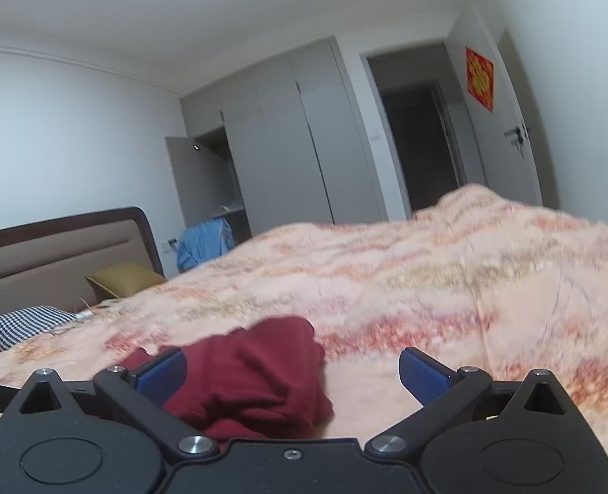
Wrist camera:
Give me the range from the camera to the point at (461, 129). Report lengths in feet. Format: JSON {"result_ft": 12.1}
Distance between the point at (287, 23) and the point at (89, 186) please
Report lengths in feet. Format: JSON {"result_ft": 7.8}
Please compare the point at (240, 34) and the point at (103, 131) and say which is nearer to the camera. Format: JSON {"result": "point at (103, 131)"}
What's the distance from my viewpoint to the point at (159, 31)? Report lengths in feet. Format: JSON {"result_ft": 7.5}
How much distance separates the camera from the point at (287, 23)? Report lengths in feet. Format: JSON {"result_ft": 9.0}
Please tell me the depth of the point at (89, 186) as seen from the camera. Report lengths in feet. Format: JSON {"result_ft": 6.7}
